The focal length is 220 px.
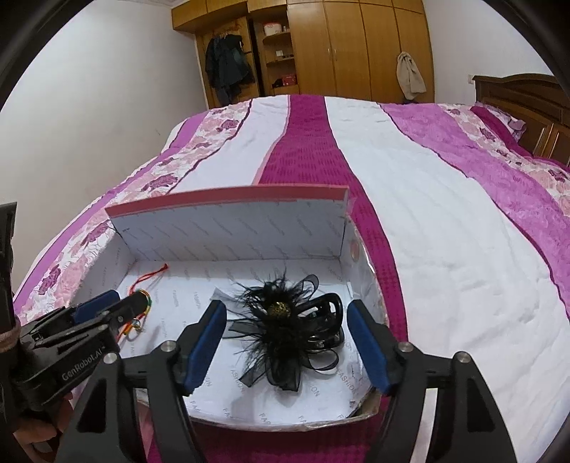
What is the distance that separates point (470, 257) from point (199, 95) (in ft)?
10.830

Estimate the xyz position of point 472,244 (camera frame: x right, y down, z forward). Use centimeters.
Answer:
(22.6, -0.3, 19.2)

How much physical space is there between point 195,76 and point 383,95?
241.4 cm

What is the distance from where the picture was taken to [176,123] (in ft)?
6.585

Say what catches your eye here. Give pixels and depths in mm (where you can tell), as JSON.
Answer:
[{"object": "wooden wardrobe", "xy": [338, 46]}, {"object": "wooden headboard", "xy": [524, 93]}, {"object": "black feather hair clip", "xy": [281, 331], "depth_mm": 128}, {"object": "bracelet", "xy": [146, 301]}, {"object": "box", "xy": [232, 228], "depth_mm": 205}]

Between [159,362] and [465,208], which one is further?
[465,208]

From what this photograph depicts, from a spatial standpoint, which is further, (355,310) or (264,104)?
(264,104)

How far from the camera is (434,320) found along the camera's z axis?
0.143 metres

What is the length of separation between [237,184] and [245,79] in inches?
105.99

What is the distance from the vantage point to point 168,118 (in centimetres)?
185.7

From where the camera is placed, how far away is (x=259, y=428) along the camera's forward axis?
75mm

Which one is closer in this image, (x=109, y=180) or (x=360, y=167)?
(x=360, y=167)

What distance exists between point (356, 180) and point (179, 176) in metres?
0.416

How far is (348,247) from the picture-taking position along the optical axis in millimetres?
186

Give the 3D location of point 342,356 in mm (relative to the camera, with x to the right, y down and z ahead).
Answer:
(42, 80, 141)

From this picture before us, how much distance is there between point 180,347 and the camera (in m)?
0.073

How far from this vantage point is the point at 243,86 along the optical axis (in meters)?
2.222

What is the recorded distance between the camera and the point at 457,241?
20.1 centimetres
